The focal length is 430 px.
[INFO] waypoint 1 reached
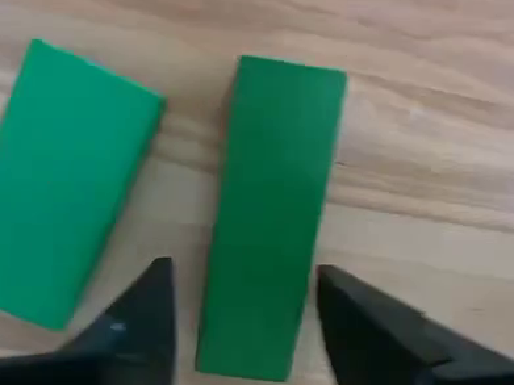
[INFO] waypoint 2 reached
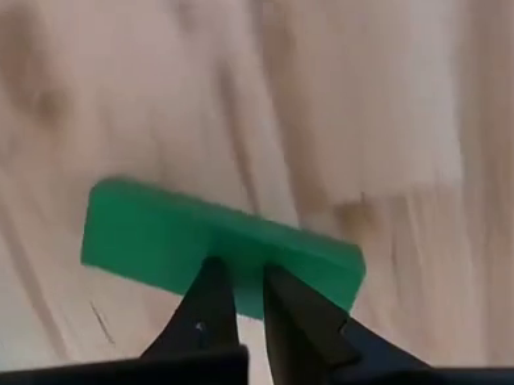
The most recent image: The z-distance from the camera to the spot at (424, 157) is 4.4 inches.
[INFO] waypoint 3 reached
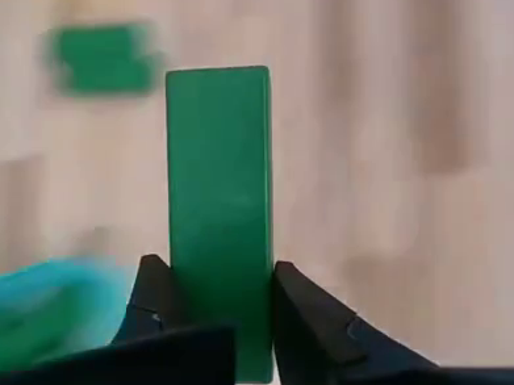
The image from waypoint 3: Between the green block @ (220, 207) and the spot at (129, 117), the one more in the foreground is the green block @ (220, 207).
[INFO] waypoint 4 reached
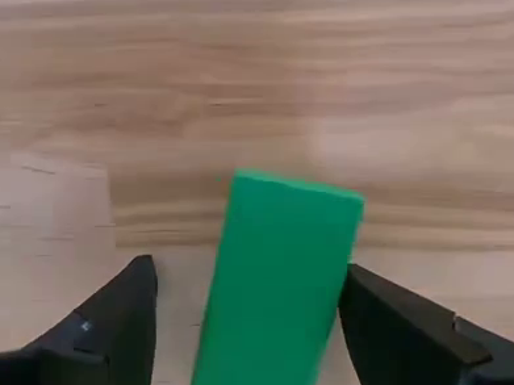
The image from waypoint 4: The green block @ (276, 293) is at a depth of 3.7 inches.
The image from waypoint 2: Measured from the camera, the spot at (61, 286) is 5.3 inches away.
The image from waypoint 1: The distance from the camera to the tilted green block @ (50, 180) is 3.5 inches.
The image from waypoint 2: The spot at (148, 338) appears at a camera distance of 5.3 inches.
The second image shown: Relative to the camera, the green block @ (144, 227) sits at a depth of 4.6 inches.
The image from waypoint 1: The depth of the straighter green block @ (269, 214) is 3.7 inches.
